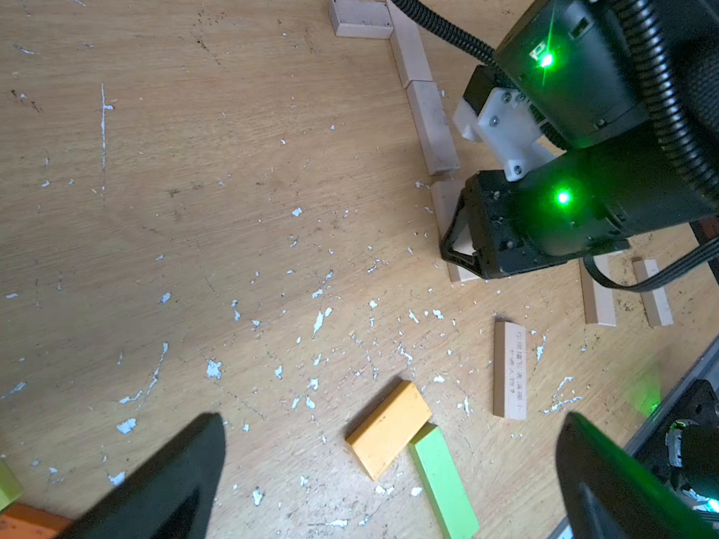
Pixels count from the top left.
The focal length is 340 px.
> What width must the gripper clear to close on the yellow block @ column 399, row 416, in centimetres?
3.3 centimetres, roughly.
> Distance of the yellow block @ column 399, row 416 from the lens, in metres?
The camera is 0.249 metres from the yellow block @ column 399, row 416.
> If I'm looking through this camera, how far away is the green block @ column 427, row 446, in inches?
It's 10.0 inches away.
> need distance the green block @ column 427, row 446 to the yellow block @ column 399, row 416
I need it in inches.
Roughly 1.2 inches.
